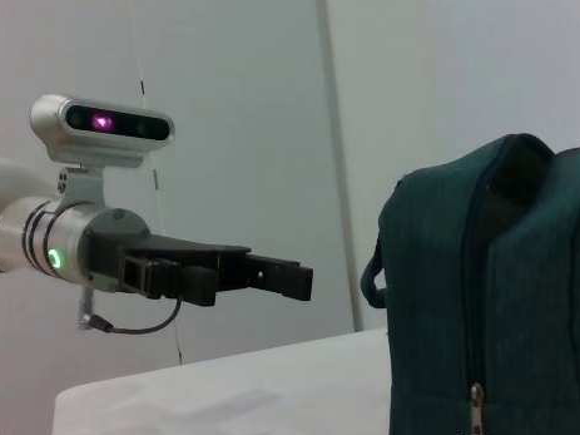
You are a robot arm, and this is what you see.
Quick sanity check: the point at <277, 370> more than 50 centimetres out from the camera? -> yes
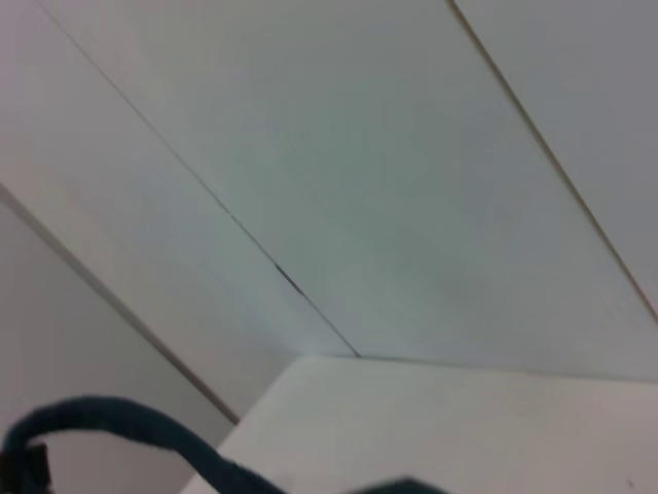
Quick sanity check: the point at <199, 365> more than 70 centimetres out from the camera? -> yes
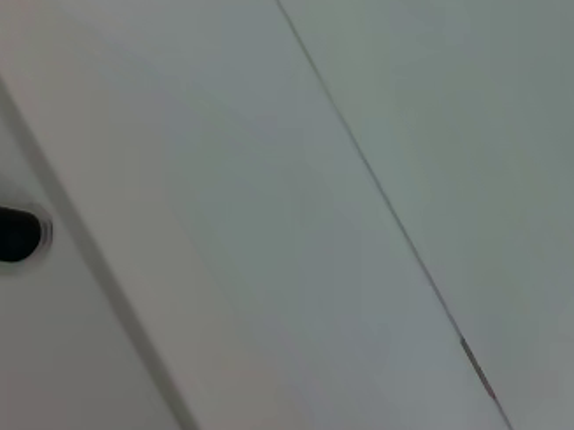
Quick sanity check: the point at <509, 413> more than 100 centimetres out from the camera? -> no
